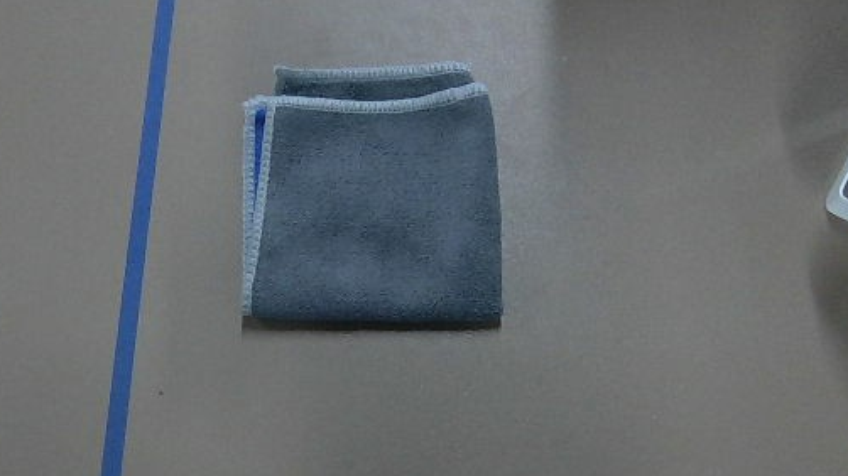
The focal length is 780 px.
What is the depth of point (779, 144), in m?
0.383
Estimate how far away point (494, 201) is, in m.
0.374
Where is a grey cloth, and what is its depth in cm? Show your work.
Location: (369, 183)
Edge pixels: (245, 194), (497, 194)
Span in the image = 497 - 245 = 252 px
Real span ≈ 12.6 cm
Depth = focal length · real span / span in the image = 780 · 12.6 / 252 = 39.0 cm
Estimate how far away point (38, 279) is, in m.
0.404
